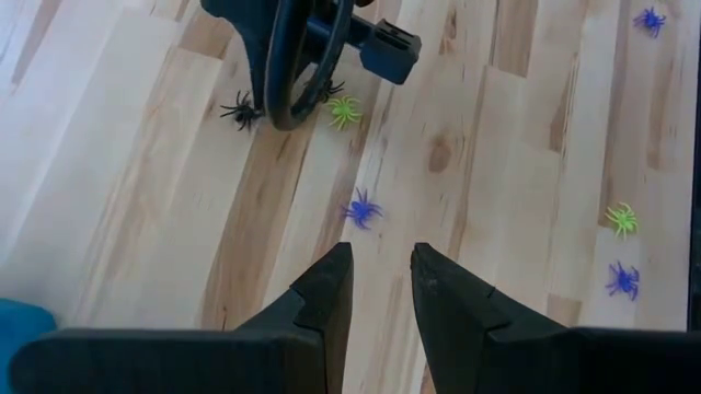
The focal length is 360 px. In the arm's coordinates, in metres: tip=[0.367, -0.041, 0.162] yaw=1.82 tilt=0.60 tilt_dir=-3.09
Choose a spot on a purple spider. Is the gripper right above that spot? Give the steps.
Purple spider: pixel (359, 208)
Where the gripper would land: (337, 275)
Error right in the image ≈ 0.018 m
Error up in the image ≈ 0.053 m
Image right, in the arm's axes = (cos(yaw), sin(yaw)) = (cos(1.82), sin(1.82)) = (-0.247, 0.969)
Image up, in the arm's axes = (-sin(yaw), cos(yaw)) = (-0.969, -0.247)
Move = error right * image right + error up * image up = 0.018 * (-0.247, 0.969) + 0.053 * (-0.969, -0.247) = (-0.056, 0.004) m
Goal = tip + move = (0.367, -0.041) + (-0.056, 0.004) = (0.311, -0.037) m
Length of the move = sqrt((-0.056)^2 + 0.004^2) = 0.056 m
Lined up (within 0.02 m)? 0.056 >= 0.02, so no
